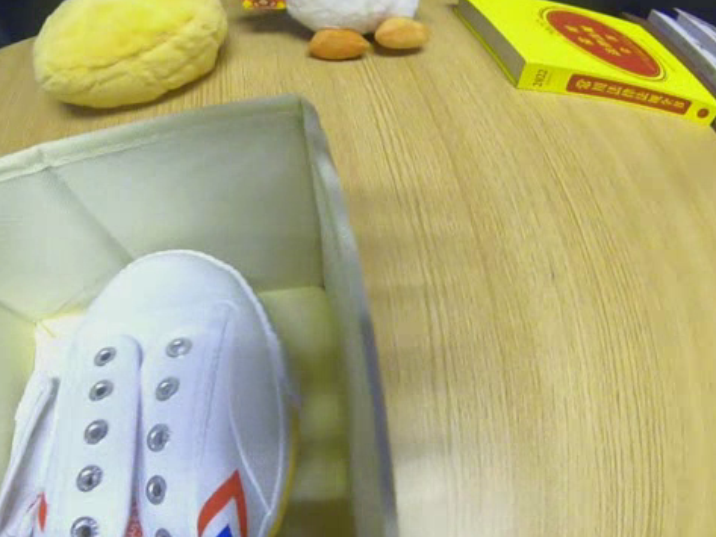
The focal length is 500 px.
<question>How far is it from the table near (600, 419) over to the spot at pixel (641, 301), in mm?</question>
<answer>Approximately 106 mm.</answer>
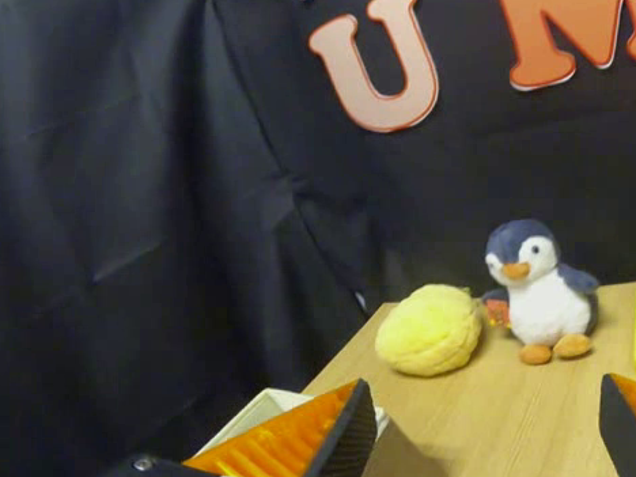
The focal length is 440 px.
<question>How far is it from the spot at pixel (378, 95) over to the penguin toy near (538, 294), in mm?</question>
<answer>Approximately 614 mm.</answer>
